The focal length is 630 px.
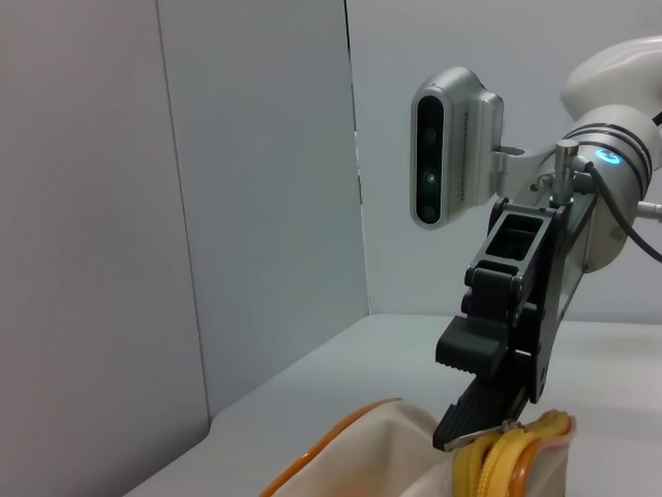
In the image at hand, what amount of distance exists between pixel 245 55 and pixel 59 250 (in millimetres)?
333

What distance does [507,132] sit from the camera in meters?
0.855

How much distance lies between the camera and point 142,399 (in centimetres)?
55.7

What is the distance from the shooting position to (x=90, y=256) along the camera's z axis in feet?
1.667

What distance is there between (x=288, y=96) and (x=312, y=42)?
0.107m

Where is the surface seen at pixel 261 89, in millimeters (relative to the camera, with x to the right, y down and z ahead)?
(-73, -188, 734)

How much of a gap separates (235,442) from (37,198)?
28.2cm

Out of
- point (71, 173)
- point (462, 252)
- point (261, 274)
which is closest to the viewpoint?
point (71, 173)

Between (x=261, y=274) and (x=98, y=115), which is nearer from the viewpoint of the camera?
(x=98, y=115)

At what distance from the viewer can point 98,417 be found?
1.684 ft

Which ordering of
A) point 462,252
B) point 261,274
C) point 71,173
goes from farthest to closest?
point 462,252 > point 261,274 > point 71,173

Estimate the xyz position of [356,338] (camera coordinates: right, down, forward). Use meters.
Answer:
(0.045, 0.122, 0.883)

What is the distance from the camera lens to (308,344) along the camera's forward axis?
0.830 metres

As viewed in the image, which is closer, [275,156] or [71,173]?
[71,173]

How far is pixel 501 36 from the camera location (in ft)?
2.743

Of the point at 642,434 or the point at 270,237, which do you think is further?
the point at 270,237

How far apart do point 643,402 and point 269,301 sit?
40.2 centimetres

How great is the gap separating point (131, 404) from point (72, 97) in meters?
0.258

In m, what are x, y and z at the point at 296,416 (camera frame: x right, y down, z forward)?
(-0.028, 0.167, 0.636)

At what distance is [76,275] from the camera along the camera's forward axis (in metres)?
0.495

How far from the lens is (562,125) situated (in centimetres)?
82.4

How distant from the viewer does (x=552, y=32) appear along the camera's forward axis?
0.808m

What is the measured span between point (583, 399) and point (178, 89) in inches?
19.39
